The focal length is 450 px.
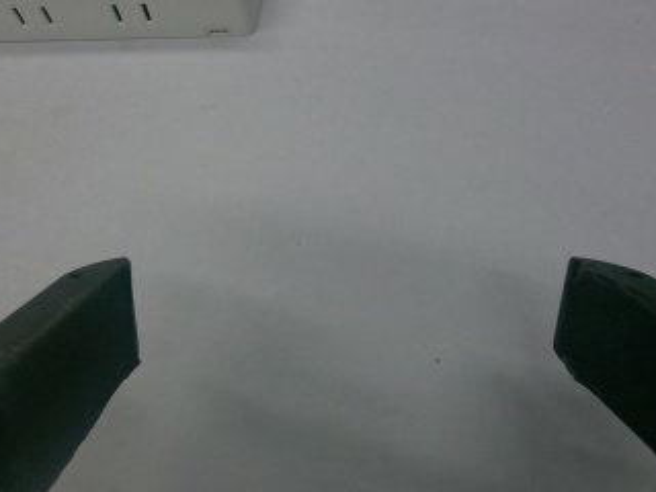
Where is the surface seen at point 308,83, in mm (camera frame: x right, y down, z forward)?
(-8, -62, 169)

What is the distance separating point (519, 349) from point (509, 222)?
39 mm

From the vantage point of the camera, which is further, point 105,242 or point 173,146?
point 173,146

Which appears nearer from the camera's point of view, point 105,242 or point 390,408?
point 390,408

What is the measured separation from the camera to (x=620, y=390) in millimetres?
78

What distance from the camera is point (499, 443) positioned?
104 mm

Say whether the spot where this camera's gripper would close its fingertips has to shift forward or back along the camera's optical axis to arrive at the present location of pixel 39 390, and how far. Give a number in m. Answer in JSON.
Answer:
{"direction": "back", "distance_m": 0.053}

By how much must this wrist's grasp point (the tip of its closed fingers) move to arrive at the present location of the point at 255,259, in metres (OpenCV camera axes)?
(-0.024, -0.002, 0.018)

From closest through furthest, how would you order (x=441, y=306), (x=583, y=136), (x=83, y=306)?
(x=83, y=306), (x=441, y=306), (x=583, y=136)

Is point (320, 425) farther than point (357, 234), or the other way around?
point (357, 234)

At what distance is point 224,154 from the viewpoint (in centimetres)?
15.2

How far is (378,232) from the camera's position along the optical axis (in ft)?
0.44

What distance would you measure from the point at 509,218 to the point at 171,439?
11.1 centimetres

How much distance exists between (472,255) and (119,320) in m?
0.09

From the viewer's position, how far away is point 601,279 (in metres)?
0.08

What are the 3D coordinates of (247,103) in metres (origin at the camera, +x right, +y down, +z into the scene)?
(-0.030, -0.053, 0.164)

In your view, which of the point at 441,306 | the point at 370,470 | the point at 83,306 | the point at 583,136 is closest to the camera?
the point at 83,306

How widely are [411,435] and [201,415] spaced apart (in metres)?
0.05

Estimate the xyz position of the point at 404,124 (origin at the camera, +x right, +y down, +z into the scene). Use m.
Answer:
(0.026, -0.042, 0.156)

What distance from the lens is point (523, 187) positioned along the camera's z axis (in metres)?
0.14

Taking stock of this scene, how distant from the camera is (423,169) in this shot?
0.478 feet

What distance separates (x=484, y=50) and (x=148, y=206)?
13.9 centimetres

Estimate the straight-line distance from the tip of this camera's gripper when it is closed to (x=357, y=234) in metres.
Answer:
0.02

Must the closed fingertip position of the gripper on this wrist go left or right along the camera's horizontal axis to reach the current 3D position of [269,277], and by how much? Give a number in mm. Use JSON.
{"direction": "left", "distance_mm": 19}

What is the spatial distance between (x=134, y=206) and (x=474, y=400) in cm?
11.5

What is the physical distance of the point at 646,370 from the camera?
0.240ft

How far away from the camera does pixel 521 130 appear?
0.503 feet
